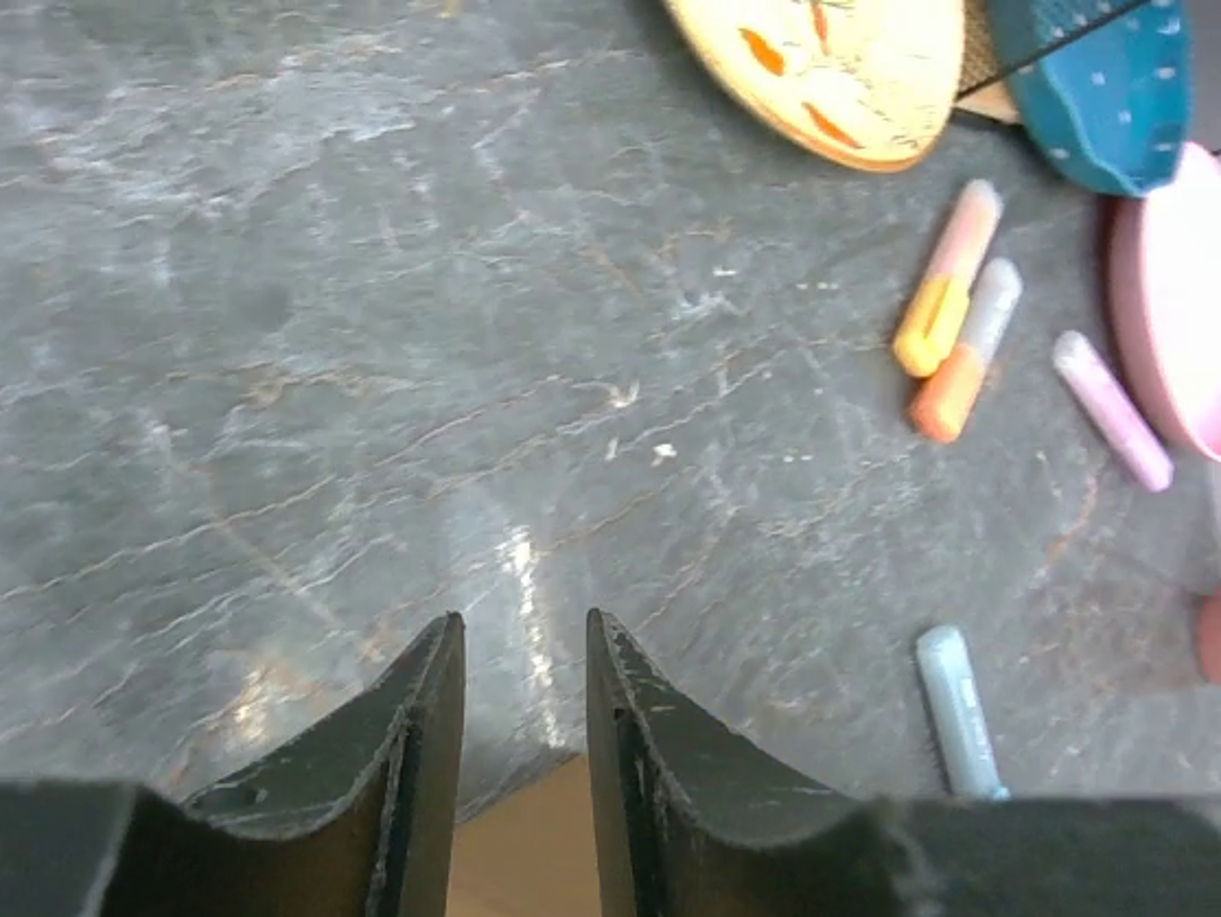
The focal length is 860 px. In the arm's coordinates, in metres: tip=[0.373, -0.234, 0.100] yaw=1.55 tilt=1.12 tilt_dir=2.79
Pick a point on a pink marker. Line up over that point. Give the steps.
Pink marker: pixel (1077, 360)
Going straight down, the gripper lands at: (341, 640)
Error right in the picture ≈ 0.395 m
Error up in the picture ≈ 0.146 m
Picture right, in the arm's axes = (cos(yaw), sin(yaw)) = (cos(1.55), sin(1.55)) = (0.021, 1.000)
Picture up, in the arm's axes = (-sin(yaw), cos(yaw)) = (-1.000, 0.021)
Move = error right × picture right + error up × picture up = 0.395 × (0.021, 1.000) + 0.146 × (-1.000, 0.021) = (-0.138, 0.398) m
New position = tip + move = (0.373, -0.234) + (-0.138, 0.398) = (0.235, 0.164) m
Distance to move = √((-0.138)² + 0.398²) = 0.421 m
Lined up before moving (within 0.02 m)? 0.421 ≥ 0.02, so no
